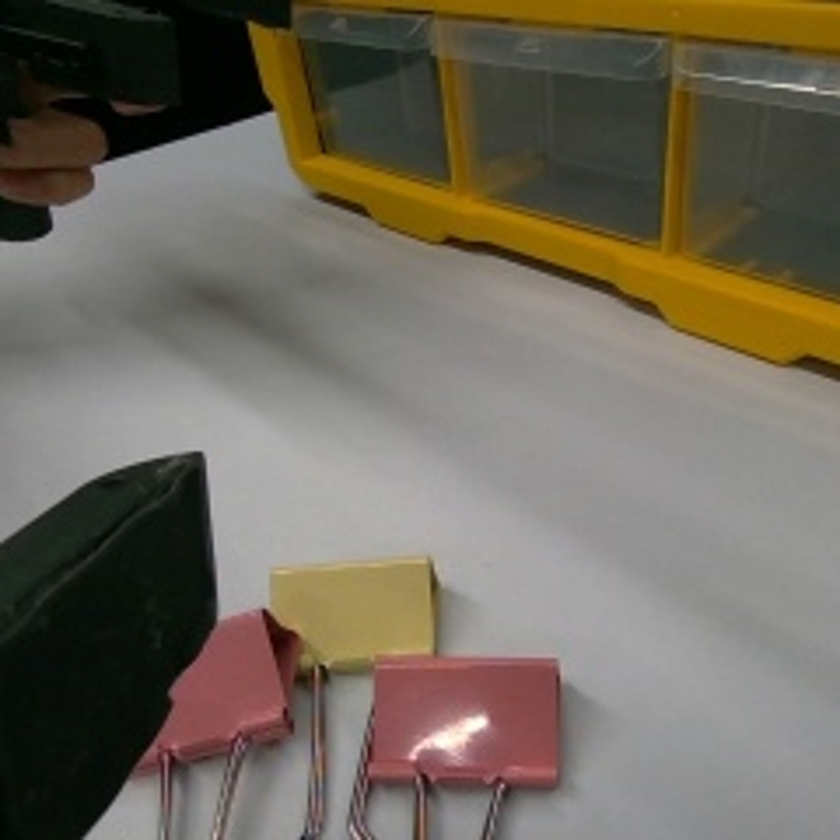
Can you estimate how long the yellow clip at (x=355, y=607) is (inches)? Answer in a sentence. The actual length of the yellow clip at (x=355, y=607) is close to 1.5 inches.
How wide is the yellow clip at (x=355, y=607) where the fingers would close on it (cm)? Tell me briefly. The yellow clip at (x=355, y=607) is approximately 2.6 centimetres in width.
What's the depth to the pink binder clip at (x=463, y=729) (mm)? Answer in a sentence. Along the camera's viewing axis, the pink binder clip at (x=463, y=729) is 167 millimetres out.
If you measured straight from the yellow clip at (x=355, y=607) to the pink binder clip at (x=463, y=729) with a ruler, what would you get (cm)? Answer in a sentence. The estimated distance from the pink binder clip at (x=463, y=729) to the yellow clip at (x=355, y=607) is 4.3 centimetres.
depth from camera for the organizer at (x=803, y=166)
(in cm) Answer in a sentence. The range from the camera to the organizer at (x=803, y=166) is 25.5 centimetres.
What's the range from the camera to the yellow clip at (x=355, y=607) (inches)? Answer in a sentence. Relative to the camera, the yellow clip at (x=355, y=607) sits at a depth of 7.6 inches.
